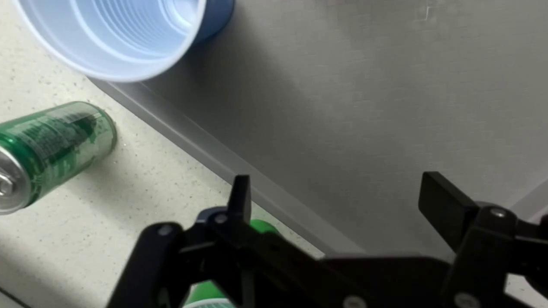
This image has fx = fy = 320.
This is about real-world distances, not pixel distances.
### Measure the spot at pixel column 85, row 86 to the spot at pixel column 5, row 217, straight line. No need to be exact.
18 cm

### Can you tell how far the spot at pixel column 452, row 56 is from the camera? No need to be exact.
24 cm

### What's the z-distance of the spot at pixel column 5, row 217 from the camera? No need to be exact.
34 cm

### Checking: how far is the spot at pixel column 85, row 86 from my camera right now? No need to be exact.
28 cm

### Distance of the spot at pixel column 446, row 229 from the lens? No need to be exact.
14 cm

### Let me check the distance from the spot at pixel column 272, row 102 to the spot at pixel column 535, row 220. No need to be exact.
24 cm

